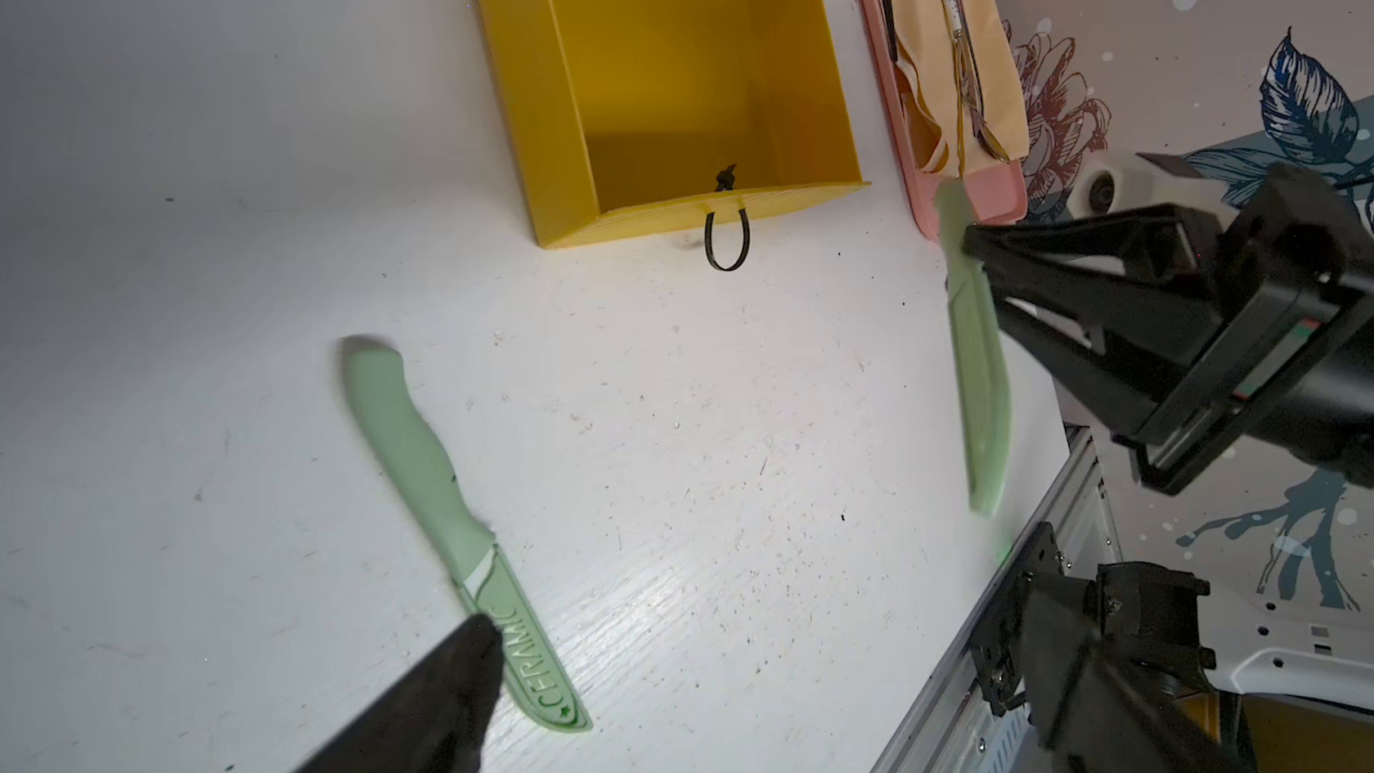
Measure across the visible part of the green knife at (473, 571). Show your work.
Real size ≈ 16.7 cm
Edges: (351, 337), (556, 729)
Size in the image = √((556 − 351)² + (729 − 337)²) = 442 px
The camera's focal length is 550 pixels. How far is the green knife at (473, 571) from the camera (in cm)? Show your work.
Distance from the camera = focal length × real size / size in the image = 550 × 16.7 / 442 = 20.8 cm
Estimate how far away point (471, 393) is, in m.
0.225
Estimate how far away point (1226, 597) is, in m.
0.423
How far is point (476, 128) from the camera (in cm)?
24.1
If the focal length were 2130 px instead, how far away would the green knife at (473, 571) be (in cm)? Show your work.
Distance from the camera = focal length × real size / size in the image = 2130 × 16.7 / 442 = 80.5 cm
